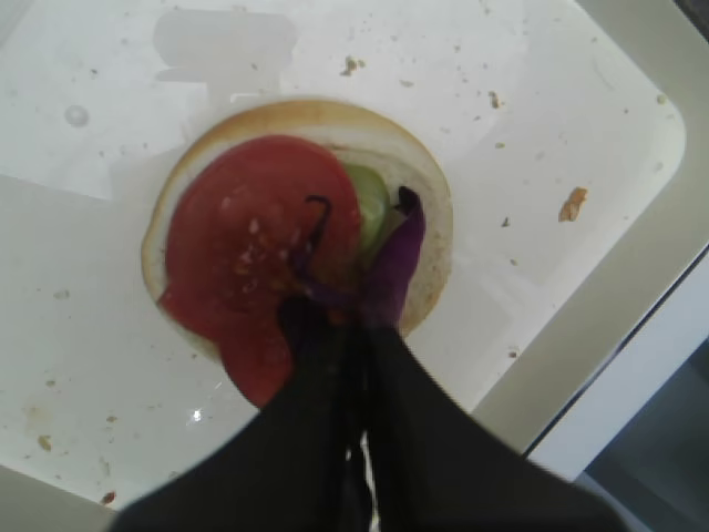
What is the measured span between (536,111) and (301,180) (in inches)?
3.40

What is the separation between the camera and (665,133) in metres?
0.191

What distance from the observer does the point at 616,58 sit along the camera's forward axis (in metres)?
0.178

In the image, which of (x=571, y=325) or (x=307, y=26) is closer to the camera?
(x=307, y=26)

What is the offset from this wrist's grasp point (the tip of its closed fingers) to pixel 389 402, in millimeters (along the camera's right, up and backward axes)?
(4, 2, 34)

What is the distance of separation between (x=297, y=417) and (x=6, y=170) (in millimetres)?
125

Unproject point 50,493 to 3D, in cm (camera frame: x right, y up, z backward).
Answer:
(-10.5, -8.7, -18.9)

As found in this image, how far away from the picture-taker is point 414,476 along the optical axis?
0.064m

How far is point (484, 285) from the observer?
0.646 ft

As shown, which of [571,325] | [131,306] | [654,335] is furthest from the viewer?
[654,335]

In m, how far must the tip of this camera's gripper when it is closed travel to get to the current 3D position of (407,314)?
0.058

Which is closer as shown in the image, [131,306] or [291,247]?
[291,247]

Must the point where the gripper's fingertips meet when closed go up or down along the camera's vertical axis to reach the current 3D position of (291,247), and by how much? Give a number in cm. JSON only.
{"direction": "up", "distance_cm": 2.6}

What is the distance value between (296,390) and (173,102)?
102 millimetres

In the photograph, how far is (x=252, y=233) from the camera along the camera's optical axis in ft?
0.476

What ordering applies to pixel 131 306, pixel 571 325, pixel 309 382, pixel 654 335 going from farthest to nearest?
pixel 654 335 > pixel 571 325 > pixel 131 306 > pixel 309 382

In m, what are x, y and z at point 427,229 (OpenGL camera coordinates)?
(0.022, 0.003, -0.166)

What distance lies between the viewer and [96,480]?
0.634 feet

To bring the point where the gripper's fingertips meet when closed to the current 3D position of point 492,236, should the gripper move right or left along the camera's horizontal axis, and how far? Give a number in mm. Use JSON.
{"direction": "right", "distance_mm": 47}

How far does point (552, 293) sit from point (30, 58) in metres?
0.184

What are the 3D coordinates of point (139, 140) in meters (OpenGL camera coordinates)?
(-0.063, 0.029, -0.158)

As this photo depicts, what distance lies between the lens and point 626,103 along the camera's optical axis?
0.603ft

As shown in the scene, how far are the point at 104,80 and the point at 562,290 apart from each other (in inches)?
6.63

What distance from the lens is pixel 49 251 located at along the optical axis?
0.163 m

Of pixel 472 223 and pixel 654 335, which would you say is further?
pixel 654 335

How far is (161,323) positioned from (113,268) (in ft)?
0.077

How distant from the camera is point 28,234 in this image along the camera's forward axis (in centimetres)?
16.1
